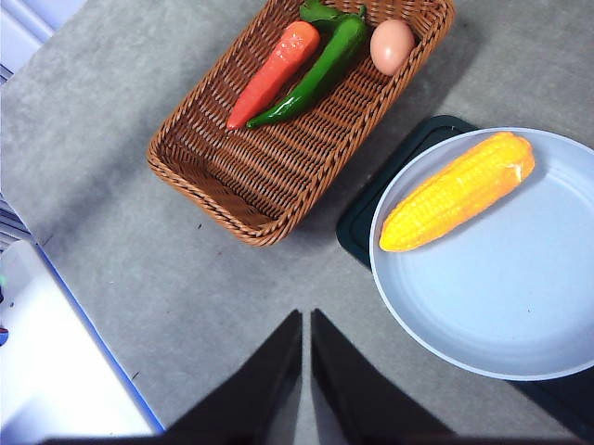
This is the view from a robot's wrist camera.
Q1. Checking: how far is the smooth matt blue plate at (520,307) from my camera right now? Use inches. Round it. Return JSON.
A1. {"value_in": 12}

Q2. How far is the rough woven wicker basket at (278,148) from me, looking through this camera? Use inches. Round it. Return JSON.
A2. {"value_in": 17}

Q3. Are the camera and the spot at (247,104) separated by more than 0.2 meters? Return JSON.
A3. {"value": true}

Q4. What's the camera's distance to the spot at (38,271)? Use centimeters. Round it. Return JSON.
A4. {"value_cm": 50}

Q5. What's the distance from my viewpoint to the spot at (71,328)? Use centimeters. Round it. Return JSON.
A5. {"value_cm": 45}

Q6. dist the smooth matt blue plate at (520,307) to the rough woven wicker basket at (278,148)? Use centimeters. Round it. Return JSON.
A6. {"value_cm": 26}

